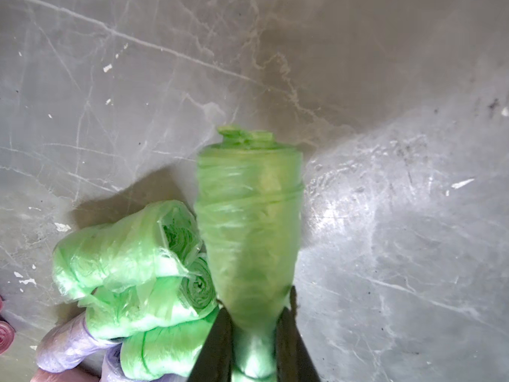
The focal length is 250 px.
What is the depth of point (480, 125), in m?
0.109
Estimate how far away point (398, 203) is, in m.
0.130
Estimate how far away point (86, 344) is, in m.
0.206
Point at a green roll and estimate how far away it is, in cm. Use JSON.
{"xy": [129, 252], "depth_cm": 14.3}
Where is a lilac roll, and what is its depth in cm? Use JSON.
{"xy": [68, 343], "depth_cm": 21.4}
